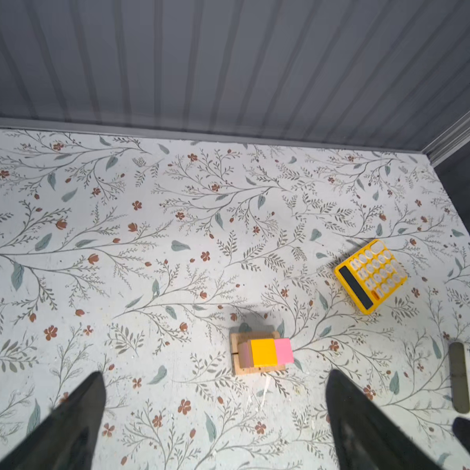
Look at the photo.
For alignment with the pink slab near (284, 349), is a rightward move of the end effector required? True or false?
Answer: True.
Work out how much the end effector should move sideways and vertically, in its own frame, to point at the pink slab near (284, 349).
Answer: Right: 9.2 centimetres, down: 18.8 centimetres.
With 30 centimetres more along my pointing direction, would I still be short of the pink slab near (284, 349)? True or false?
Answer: False.
